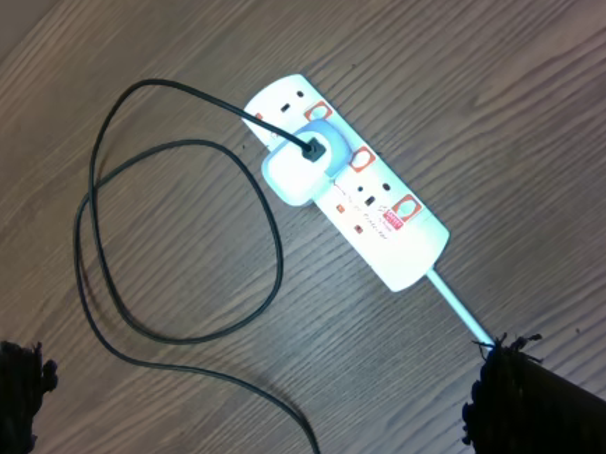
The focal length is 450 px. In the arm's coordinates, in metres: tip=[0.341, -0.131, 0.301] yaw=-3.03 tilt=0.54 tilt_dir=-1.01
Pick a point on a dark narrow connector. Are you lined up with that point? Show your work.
Dark narrow connector: at (317, 150)
Where the gripper would land: (355, 262)
Offset right in the image ≈ -0.023 m
Offset up in the image ≈ 0.088 m
Image right, in the arm's axes = (cos(yaw), sin(yaw)) = (cos(-3.03), sin(-3.03)) = (-0.994, -0.111)
Image up, in the arm's axes = (-sin(yaw), cos(yaw)) = (0.111, -0.994)
Move = offset right * image right + offset up * image up = -0.023 * (-0.994, -0.111) + 0.088 * (0.111, -0.994) = (0.033, -0.085) m
Goal = tip + move = (0.341, -0.131) + (0.033, -0.085) = (0.374, -0.216) m
Length of the move = sqrt(0.033^2 + (-0.085)^2) = 0.091 m
Lined up (within 0.02 m)? 0.091 >= 0.02, so no
